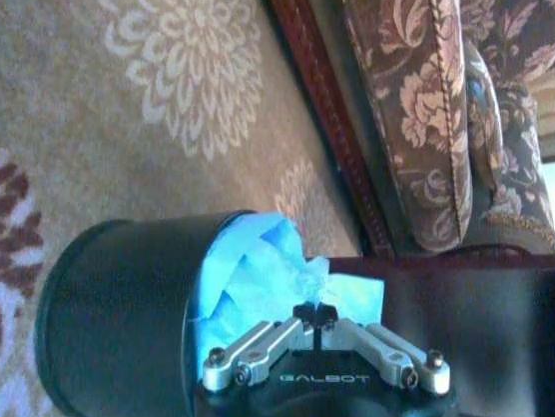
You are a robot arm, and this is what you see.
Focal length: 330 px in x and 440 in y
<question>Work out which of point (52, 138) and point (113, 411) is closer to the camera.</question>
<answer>point (113, 411)</answer>
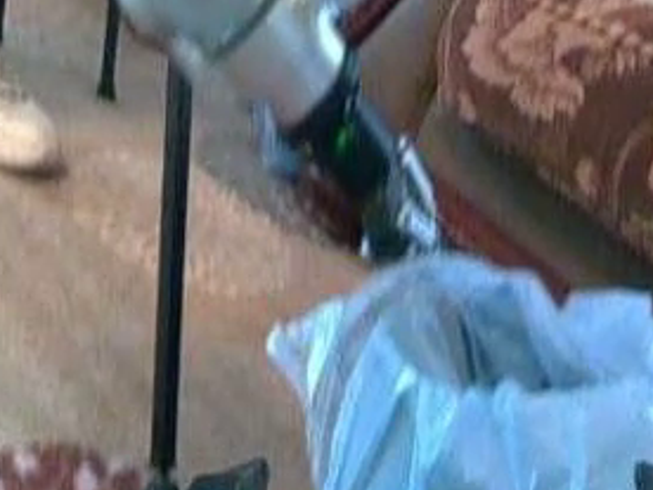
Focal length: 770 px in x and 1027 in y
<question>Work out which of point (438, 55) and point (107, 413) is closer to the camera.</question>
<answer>point (107, 413)</answer>
